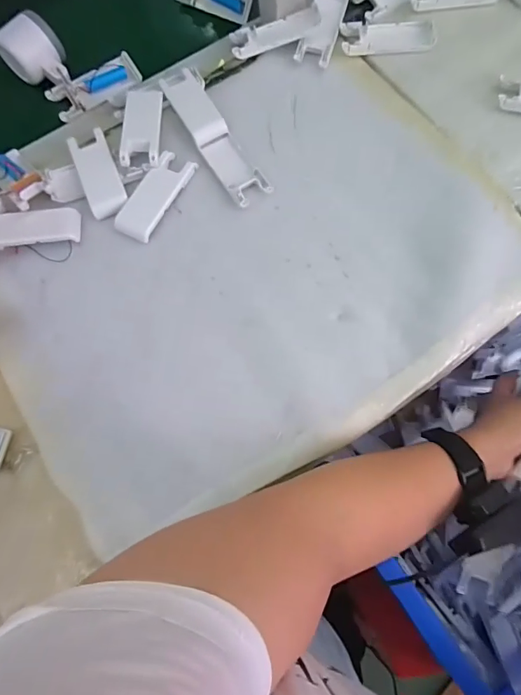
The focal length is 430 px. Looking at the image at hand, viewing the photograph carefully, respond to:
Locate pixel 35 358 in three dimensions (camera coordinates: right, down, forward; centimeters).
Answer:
(-21.0, 1.0, 40.2)

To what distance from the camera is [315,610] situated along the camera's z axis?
0.273 m

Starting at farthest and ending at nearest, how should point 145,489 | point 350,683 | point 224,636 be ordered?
1. point 145,489
2. point 350,683
3. point 224,636

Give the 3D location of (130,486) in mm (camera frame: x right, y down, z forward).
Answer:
(-107, 114, 361)

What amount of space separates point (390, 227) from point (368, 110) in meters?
0.145

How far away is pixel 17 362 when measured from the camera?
15.87 inches

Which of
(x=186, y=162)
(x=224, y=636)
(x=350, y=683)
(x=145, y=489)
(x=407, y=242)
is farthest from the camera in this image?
(x=186, y=162)

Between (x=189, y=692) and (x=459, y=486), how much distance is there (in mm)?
270

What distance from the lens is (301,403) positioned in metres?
0.375

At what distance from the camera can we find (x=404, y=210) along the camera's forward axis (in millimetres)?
403

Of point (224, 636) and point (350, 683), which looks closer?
point (224, 636)

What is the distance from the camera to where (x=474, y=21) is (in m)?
0.457

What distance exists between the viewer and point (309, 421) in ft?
1.214

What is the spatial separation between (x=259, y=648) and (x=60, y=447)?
258mm

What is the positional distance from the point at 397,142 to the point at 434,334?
205mm

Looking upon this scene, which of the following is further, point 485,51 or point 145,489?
point 485,51

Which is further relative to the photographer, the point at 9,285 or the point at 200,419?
the point at 9,285

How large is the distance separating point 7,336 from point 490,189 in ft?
1.596

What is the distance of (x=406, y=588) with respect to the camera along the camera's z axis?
393 mm

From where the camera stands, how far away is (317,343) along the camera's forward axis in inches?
15.28

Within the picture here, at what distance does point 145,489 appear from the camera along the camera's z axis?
360 millimetres

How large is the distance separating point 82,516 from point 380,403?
0.264 meters

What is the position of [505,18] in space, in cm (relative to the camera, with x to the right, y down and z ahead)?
(27.3, -36.7, 45.7)
